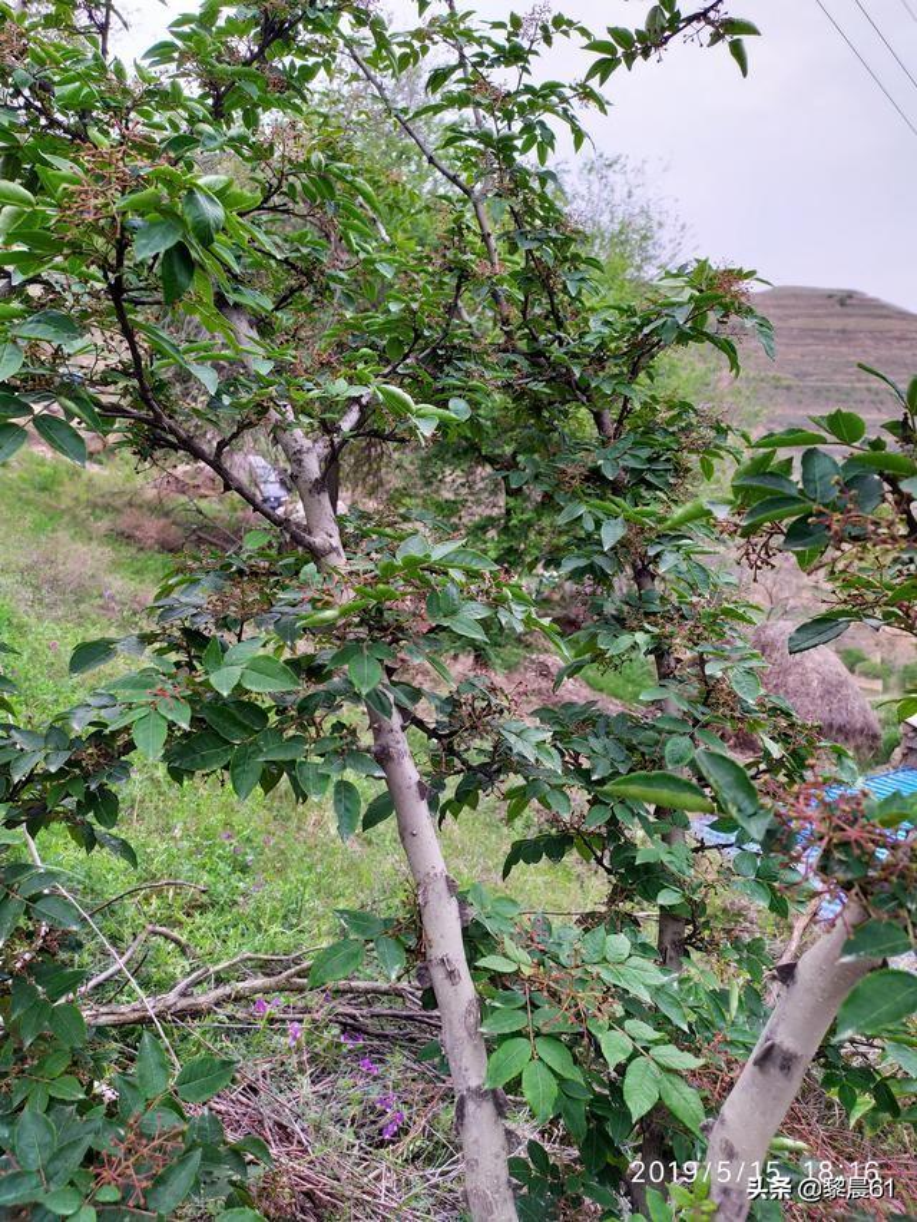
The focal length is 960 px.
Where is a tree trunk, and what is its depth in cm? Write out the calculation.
Pixel: (417, 851)
Endpoints: (245, 314), (510, 1216)
Size in the image = sqrt((510 - 245)^2 + (1216 - 314)^2) = 940 px
Real size ≈ 115.4 cm
Depth = focal length * real size / size in the image = 960 * 115.4 / 940 = 117.9 cm
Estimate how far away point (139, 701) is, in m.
1.01
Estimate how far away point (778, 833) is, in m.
0.80
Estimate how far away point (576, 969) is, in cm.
111.2
